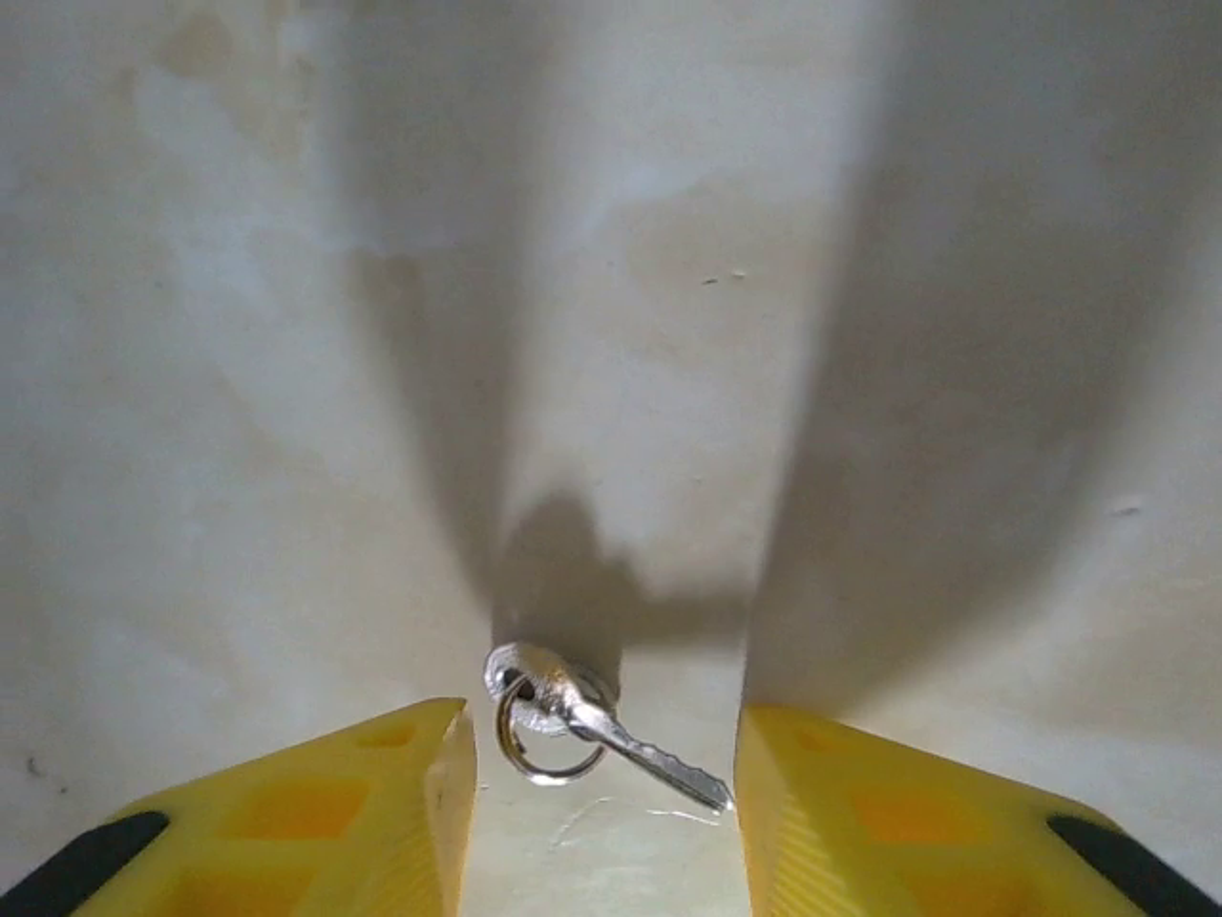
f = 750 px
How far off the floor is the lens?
87 mm
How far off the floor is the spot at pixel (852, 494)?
0 mm
